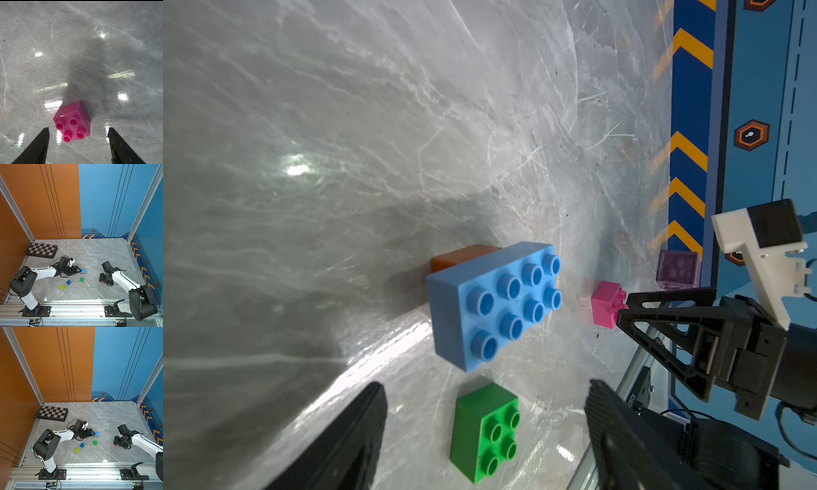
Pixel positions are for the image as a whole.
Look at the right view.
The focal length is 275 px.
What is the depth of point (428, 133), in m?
0.124
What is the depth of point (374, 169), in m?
0.107
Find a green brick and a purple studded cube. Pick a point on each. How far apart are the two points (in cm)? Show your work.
Green brick: pixel (485, 431), depth ≈ 13.9 cm
Purple studded cube: pixel (678, 270), depth ≈ 47.5 cm
Offset across the image ≈ 33.3 cm
Depth offset = 47.5 - 13.9 = 33.6 cm
Straight-line distance = sqrt(offset across the image^2 + depth offset^2) = sqrt(33.3^2 + 33.6^2) = 47.3 cm
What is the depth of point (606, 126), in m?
0.274
